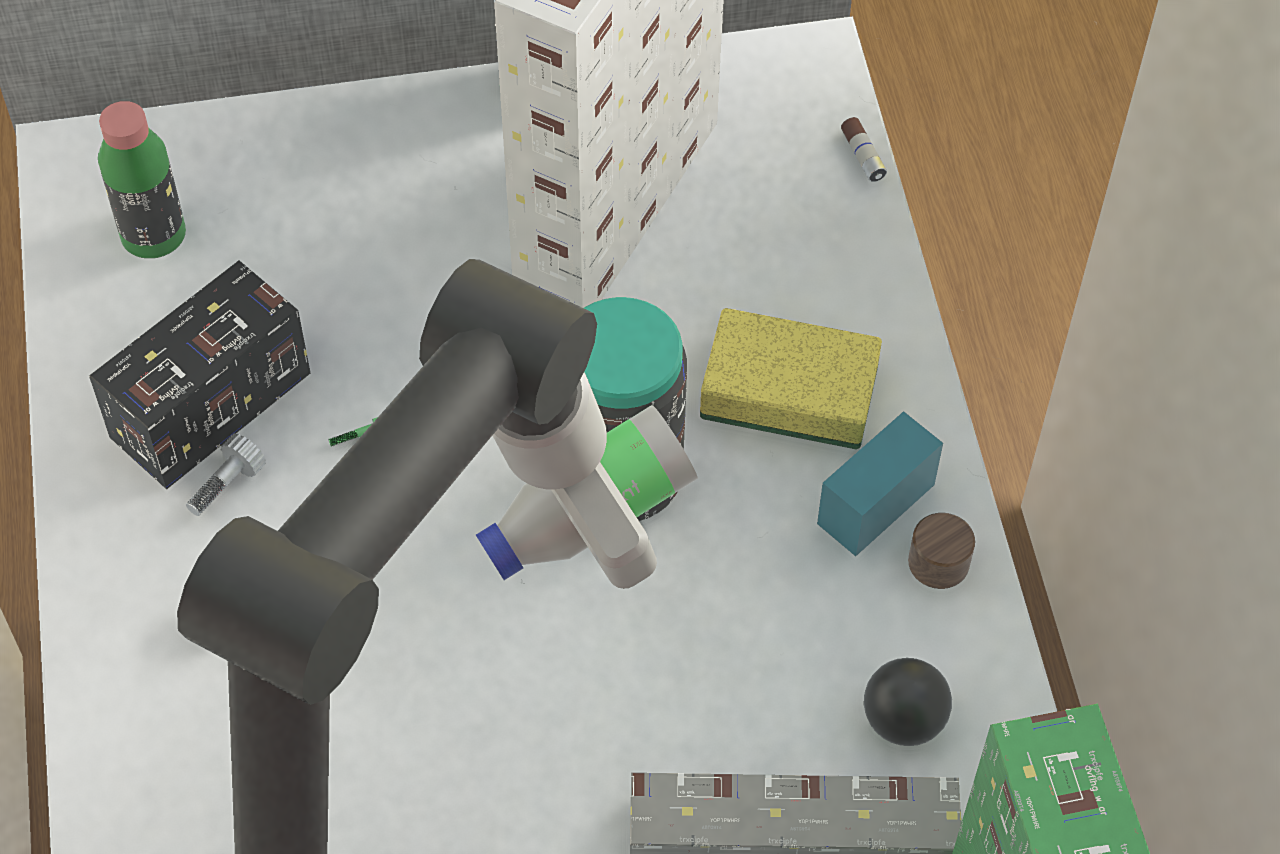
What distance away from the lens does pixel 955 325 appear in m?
2.626

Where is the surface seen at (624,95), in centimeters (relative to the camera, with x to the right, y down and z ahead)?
(-1.0, -20.8, 152.1)

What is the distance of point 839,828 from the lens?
140.9cm

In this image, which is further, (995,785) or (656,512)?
(656,512)

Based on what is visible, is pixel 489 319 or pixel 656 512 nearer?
pixel 489 319

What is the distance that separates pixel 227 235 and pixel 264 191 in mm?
45

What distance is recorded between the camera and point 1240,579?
1865 millimetres

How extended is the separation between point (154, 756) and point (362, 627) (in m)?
0.506

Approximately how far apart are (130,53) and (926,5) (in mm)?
1344

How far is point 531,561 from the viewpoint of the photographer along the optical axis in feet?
4.385

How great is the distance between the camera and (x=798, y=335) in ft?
5.256

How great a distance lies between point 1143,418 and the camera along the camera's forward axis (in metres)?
2.050

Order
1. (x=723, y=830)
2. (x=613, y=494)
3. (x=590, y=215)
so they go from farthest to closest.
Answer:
(x=590, y=215), (x=723, y=830), (x=613, y=494)

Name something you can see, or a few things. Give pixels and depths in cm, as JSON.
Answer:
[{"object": "bolt", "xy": [234, 464], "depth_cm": 156.2}, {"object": "box", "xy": [599, 127], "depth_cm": 150.2}]

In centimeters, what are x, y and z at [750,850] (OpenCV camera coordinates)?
(6.4, 24.6, 140.8)

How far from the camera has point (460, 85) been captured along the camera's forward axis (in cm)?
175.9

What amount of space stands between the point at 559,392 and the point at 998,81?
1.789 m

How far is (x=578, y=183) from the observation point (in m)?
1.512
